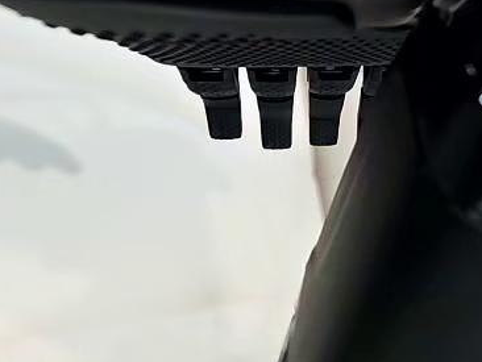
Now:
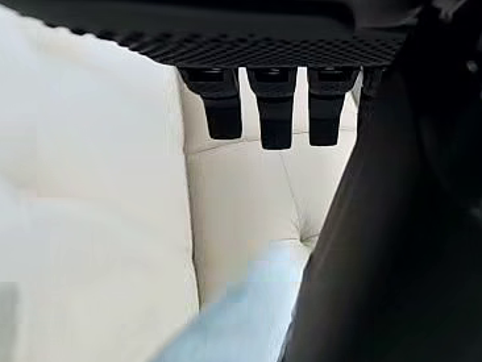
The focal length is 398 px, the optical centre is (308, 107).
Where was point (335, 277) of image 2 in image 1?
on the gripper
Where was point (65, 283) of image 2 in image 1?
[239, 185]
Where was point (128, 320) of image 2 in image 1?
[277, 214]
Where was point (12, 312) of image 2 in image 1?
[212, 202]
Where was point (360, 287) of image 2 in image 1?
on the gripper
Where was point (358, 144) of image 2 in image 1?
on the gripper
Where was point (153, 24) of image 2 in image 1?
on the gripper
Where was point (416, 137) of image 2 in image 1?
on the gripper
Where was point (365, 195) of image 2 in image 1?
on the gripper
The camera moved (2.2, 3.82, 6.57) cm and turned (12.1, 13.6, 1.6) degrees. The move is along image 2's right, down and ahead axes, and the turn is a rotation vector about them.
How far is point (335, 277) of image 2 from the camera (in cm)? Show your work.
Same point in image 1: it moves with the camera, so can't triangulate
Depth ≈ 8.2 cm
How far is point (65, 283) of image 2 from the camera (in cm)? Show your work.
Same point in image 1: (239, 185)
Lens distortion: small
Without the rotation = (239, 185) rotated by (-12.1, -13.6, -1.6) degrees = (130, 292)
Parallax in x = 130 - 65 = 65 px
Pixels from centre = 130 - 308 = -178 px
Depth = (focal length * move right - pixels from centre * move ahead) / parallax = (398 * 2.2 - (-178) * 6.57) / 65 = (875.6 - (-1169.46)) / 65 = 2045.06 / 65 = 31.5 cm
